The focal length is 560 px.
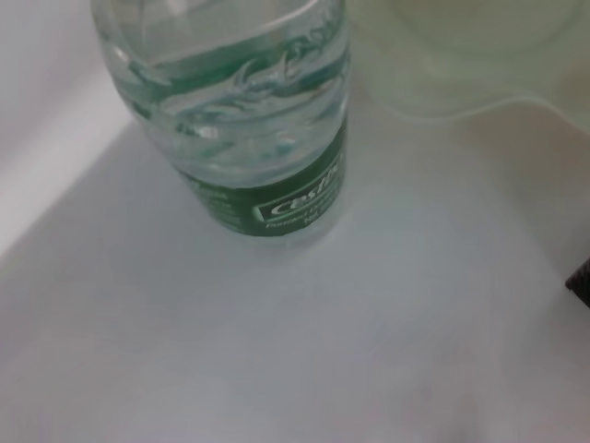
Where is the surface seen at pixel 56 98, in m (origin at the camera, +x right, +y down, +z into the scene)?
(-0.113, -0.057, 0.260)

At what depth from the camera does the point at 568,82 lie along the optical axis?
0.242 metres

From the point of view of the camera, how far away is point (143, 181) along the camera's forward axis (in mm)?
245

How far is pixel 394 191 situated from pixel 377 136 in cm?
2.7

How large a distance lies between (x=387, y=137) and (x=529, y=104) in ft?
0.203

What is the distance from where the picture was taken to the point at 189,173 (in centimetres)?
15.6

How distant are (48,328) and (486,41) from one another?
0.730 feet

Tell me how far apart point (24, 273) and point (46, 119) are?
0.234 feet

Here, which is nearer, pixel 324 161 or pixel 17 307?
pixel 324 161

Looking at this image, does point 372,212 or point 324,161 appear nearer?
point 324,161

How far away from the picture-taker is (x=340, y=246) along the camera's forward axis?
23.0cm

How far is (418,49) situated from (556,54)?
0.059m

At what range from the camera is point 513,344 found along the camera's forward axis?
21.4 cm

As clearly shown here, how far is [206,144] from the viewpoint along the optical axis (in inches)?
5.57

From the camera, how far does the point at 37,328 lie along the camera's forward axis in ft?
0.751

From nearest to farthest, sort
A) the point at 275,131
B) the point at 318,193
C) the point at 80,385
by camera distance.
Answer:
the point at 275,131
the point at 318,193
the point at 80,385

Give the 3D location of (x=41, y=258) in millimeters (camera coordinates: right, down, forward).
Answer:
(-109, 15, 238)

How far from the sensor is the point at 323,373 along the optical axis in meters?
0.216

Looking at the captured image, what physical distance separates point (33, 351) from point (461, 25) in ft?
0.751

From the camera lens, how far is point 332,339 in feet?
0.719

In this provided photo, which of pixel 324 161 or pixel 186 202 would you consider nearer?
pixel 324 161

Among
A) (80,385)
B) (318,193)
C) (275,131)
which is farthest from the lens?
(80,385)

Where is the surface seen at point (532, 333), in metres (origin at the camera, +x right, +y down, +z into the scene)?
(0.088, 0.042, 0.215)
